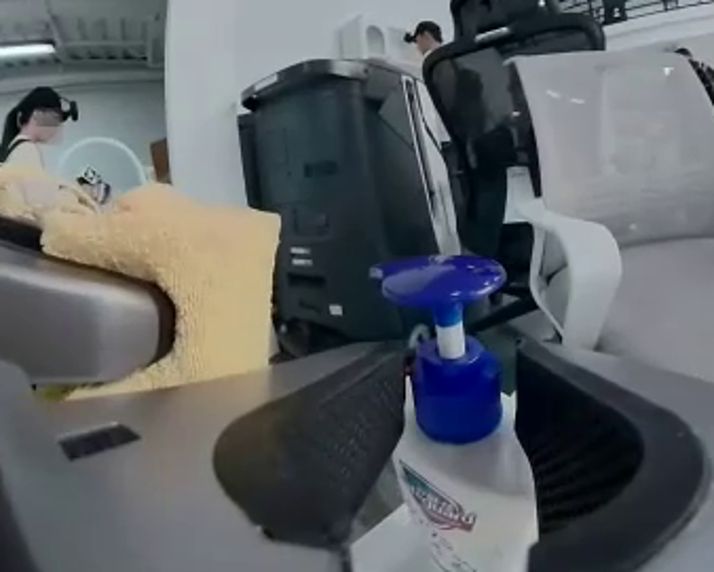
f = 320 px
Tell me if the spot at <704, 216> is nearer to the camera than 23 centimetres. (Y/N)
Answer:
N.
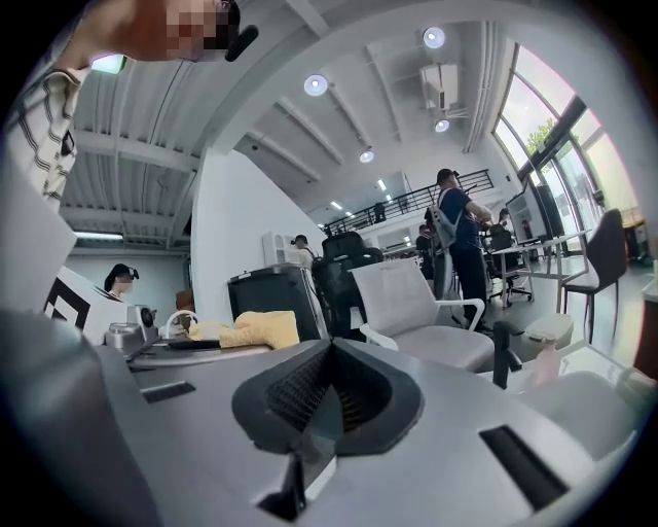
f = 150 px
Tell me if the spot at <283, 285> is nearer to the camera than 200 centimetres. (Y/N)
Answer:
Y.
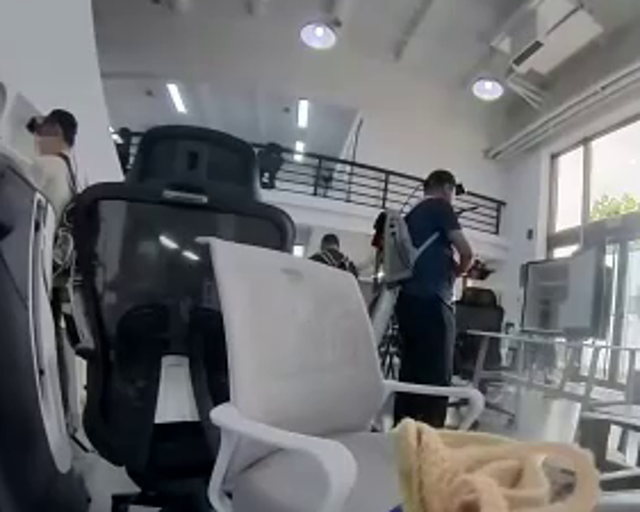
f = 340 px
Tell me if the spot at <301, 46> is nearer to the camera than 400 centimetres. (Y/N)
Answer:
N.
